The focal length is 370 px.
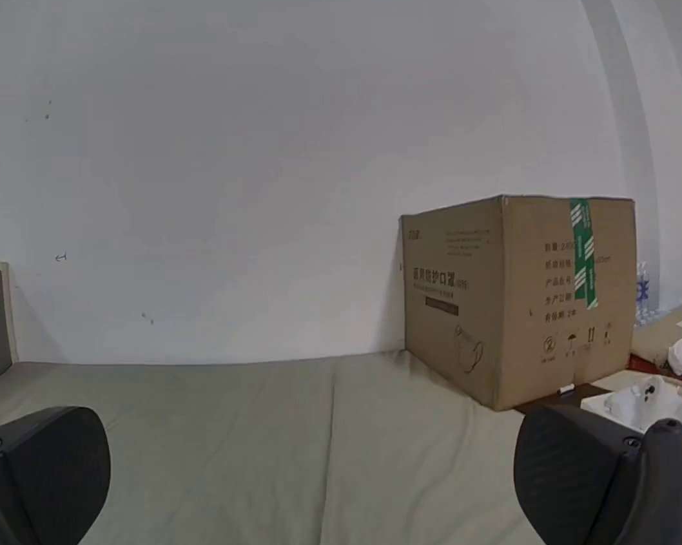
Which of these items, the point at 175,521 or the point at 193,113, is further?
the point at 193,113

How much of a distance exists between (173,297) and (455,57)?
1480 millimetres

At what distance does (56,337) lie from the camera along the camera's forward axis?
3.504 ft

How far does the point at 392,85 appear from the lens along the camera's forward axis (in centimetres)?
128.7

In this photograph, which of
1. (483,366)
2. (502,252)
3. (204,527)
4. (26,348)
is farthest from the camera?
(26,348)

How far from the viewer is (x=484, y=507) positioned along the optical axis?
45.8 centimetres

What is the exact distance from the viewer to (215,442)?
671 mm

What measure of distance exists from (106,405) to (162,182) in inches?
29.49

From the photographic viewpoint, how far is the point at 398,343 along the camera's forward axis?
1.365 meters

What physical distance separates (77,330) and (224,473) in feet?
3.024

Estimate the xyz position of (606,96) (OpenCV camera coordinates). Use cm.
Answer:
(153.6, -94.1, 157.2)

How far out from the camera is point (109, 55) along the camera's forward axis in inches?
40.63

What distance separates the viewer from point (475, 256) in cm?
87.0

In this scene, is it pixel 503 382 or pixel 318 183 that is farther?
pixel 318 183

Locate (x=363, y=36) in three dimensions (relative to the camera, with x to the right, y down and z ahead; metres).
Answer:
(0.105, -0.927, 1.246)

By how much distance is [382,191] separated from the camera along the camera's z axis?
4.295 ft

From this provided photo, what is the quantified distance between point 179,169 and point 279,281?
52.2 centimetres

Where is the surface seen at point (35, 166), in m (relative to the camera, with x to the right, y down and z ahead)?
(-1.133, -0.374, 1.003)

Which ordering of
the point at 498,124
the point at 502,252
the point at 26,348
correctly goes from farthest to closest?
the point at 498,124 > the point at 26,348 > the point at 502,252

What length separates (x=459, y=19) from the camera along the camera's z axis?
1.334 metres

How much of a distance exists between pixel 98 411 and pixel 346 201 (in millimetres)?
1021

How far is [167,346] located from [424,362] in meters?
0.878

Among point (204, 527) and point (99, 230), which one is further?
point (99, 230)
